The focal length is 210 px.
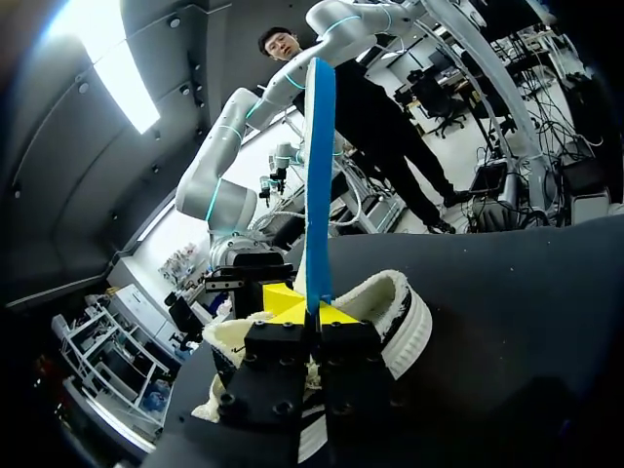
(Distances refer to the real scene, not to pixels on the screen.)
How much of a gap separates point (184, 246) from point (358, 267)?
4842 mm

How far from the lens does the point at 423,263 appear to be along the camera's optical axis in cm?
20.1

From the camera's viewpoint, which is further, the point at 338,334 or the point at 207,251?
the point at 207,251

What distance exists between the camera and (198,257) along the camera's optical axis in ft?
13.70

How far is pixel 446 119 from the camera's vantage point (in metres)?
2.55

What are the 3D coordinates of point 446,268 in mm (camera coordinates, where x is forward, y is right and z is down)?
(171, 130, 39)

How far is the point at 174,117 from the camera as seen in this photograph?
102.94 inches

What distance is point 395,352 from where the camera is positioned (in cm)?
9.8

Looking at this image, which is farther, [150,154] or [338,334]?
[150,154]

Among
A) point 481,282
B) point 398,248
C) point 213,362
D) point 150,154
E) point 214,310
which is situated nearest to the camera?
point 481,282

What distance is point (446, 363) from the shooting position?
0.10 meters

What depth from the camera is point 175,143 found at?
10.884 feet

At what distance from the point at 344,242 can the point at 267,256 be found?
200mm

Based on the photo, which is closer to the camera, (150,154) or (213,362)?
(213,362)

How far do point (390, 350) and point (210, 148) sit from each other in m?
0.47

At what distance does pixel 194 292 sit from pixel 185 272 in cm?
61.4

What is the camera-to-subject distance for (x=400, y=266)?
229 millimetres

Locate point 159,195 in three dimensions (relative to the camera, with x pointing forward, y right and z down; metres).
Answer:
(3.477, -3.320, -0.725)

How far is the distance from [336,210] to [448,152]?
1.68 metres

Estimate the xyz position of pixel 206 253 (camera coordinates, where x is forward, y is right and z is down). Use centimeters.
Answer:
(426.0, -247.6, 57.0)

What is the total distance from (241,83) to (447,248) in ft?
15.43

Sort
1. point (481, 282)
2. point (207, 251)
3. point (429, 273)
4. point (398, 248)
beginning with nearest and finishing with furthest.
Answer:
point (481, 282) → point (429, 273) → point (398, 248) → point (207, 251)

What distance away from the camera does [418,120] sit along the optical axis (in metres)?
3.10
